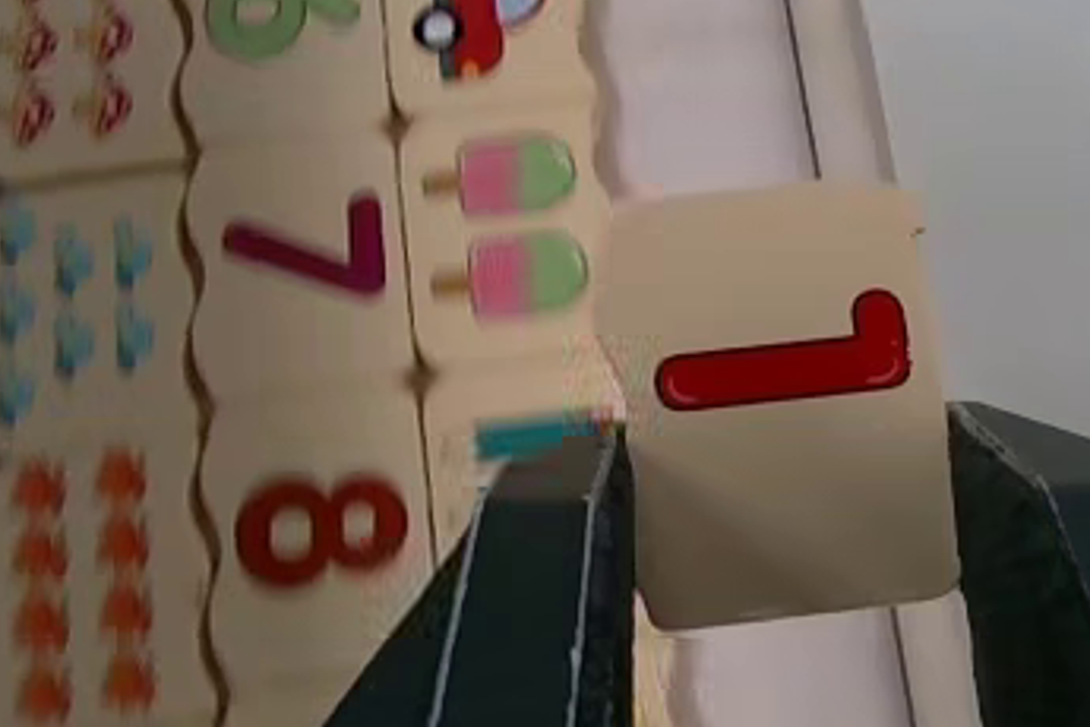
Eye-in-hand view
The physical width of the tile at <766, 314> comes out to 2.4 cm.
Between the puzzle board and the tile at <766, 314>, the more distant from the lens is the puzzle board.
